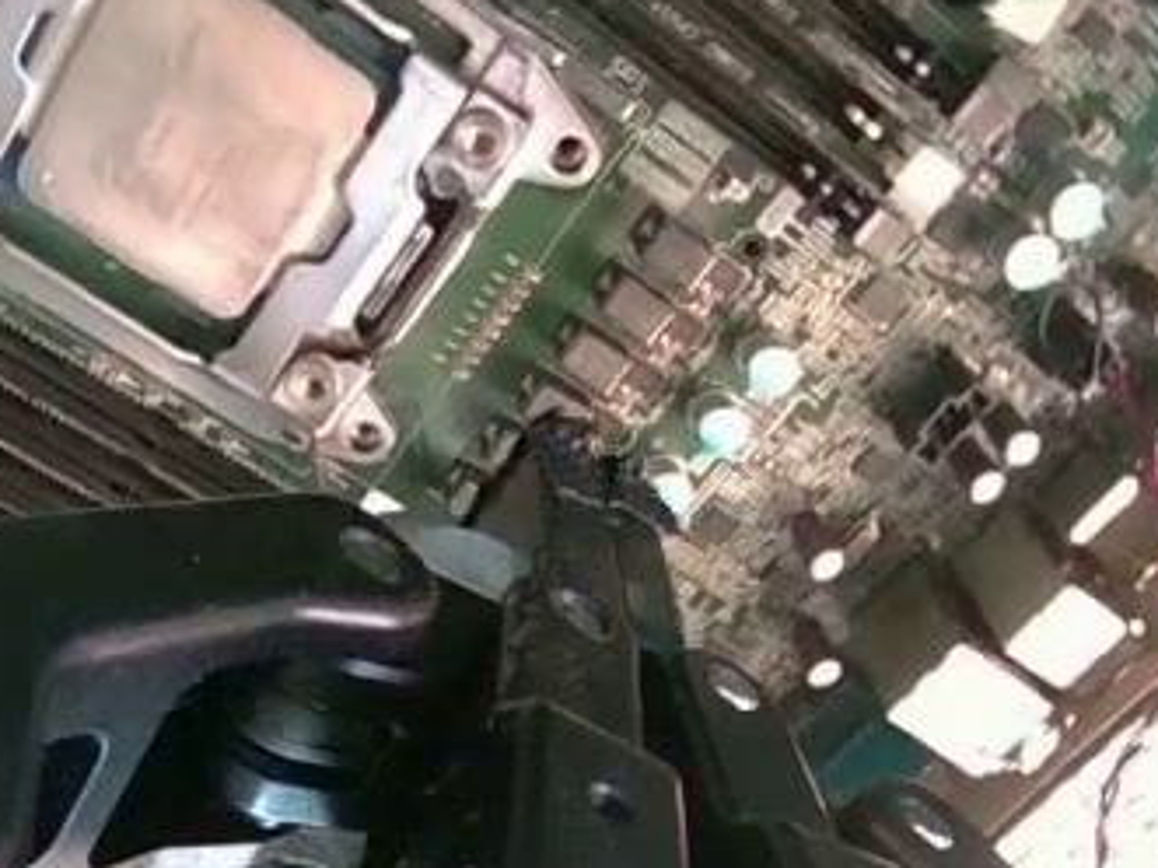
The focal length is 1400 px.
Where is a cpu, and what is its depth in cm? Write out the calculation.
Location: (204, 127)
Edges: (74, 49), (338, 233)
Size in the image = √((338 - 74)² + (233 - 49)²) = 322 px
Physical size ≈ 4.4 cm
Depth = focal length × physical size / size in the image = 1400 × 4.4 / 322 = 19.1 cm
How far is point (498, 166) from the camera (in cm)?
20.1
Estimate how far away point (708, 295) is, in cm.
21.7
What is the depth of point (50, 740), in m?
0.09
